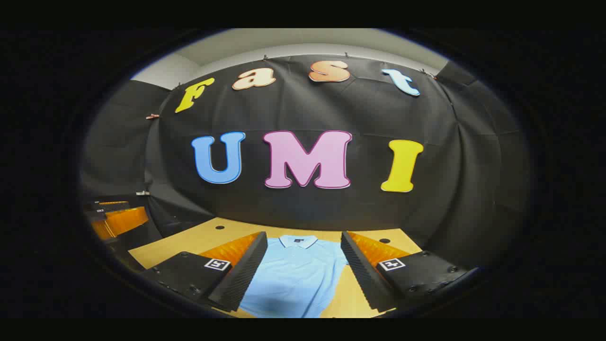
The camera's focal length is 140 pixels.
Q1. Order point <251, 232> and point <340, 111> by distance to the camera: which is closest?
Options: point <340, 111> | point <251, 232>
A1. point <340, 111>

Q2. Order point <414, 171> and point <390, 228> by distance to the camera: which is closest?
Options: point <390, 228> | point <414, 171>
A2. point <414, 171>

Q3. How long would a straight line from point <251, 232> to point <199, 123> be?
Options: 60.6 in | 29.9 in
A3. 29.9 in

